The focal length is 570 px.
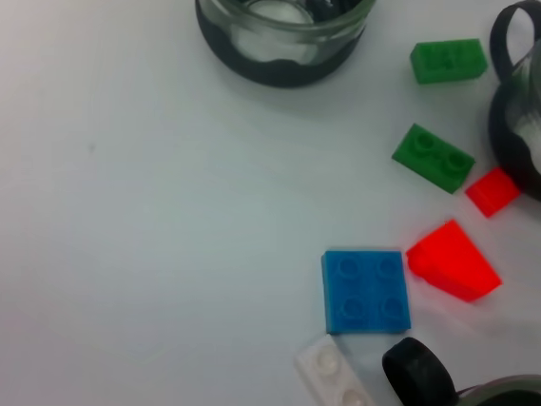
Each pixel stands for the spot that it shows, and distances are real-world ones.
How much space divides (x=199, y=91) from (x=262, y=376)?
0.122 metres

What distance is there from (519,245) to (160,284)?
5.93 inches

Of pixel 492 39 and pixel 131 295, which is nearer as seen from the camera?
pixel 131 295

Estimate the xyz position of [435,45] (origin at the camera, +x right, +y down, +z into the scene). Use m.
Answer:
(0.077, -0.073, 0.271)

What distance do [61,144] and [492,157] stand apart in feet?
0.609

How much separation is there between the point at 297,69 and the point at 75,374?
5.73 inches

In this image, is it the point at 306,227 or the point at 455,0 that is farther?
the point at 455,0

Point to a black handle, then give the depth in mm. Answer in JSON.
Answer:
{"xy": [416, 375], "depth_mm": 195}

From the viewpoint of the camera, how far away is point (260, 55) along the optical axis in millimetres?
233

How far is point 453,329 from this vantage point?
228 millimetres

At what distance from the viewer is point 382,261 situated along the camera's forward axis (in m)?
0.229

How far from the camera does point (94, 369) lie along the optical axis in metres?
0.204

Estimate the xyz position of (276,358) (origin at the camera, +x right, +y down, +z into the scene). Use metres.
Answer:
(0.002, 0.058, 0.214)

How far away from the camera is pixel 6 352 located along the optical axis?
20.2 cm

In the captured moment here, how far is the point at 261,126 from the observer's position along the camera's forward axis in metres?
0.250

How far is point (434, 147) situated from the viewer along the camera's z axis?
248 millimetres

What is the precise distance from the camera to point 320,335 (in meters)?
0.220
